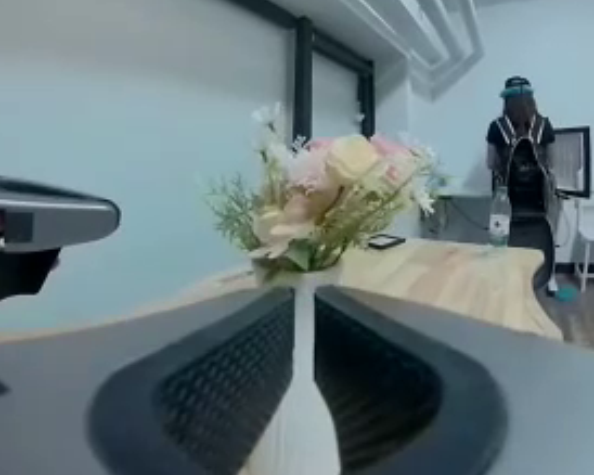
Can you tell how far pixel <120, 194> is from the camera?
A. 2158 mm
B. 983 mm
B

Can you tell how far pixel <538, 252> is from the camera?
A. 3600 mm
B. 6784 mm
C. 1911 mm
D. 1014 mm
D

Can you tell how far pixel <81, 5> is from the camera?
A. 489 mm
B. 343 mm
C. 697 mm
C

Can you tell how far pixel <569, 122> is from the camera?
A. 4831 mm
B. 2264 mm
B

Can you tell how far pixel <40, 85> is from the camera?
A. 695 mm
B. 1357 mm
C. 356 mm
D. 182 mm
A

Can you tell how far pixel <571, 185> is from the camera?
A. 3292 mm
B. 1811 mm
B

